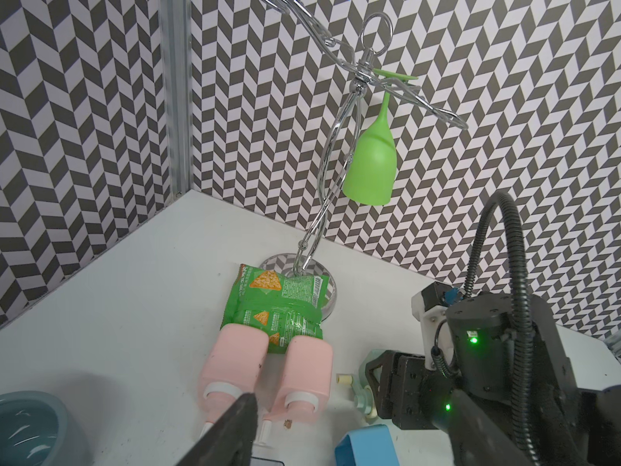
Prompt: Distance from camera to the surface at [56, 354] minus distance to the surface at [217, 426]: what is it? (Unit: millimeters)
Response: 249

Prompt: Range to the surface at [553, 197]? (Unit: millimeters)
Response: 469

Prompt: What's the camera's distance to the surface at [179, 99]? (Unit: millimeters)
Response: 523

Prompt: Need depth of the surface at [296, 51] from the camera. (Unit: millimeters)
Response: 460

